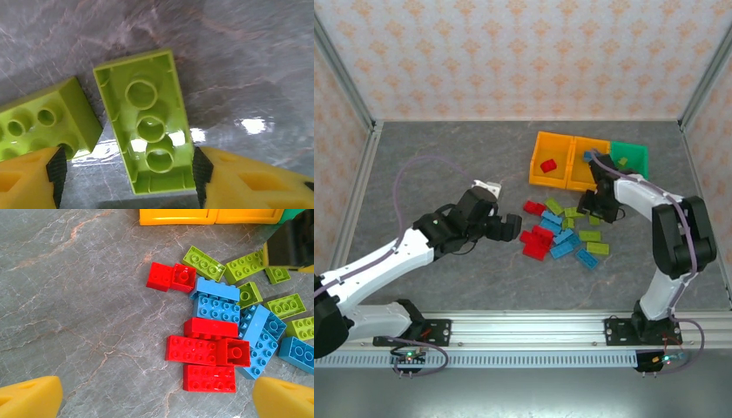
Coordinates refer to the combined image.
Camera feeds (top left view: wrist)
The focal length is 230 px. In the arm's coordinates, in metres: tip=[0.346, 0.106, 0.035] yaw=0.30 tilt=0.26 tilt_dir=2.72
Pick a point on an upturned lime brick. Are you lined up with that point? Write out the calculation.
Upturned lime brick: at (146, 120)
Spot straight below the gripper: (135, 138)
Offset right in the image ~ 0.005 m
Offset up in the image ~ 0.011 m
Image right, in the arm's axes = (cos(yaw), sin(yaw)) = (cos(0.30), sin(0.30)) = (0.955, 0.296)
Image up, in the arm's axes = (-sin(yaw), cos(yaw)) = (-0.296, 0.955)
Move = offset right * image right + offset up * image up = 0.005 * (0.955, 0.296) + 0.011 * (-0.296, 0.955) = (0.002, 0.012) m
Goal = tip + move = (0.346, 0.106) + (0.002, 0.012) = (0.348, 0.118) m
Distance to move = sqrt(0.002**2 + 0.012**2) = 0.012 m
Lined up (within 0.02 m)? 0.012 < 0.02, so yes
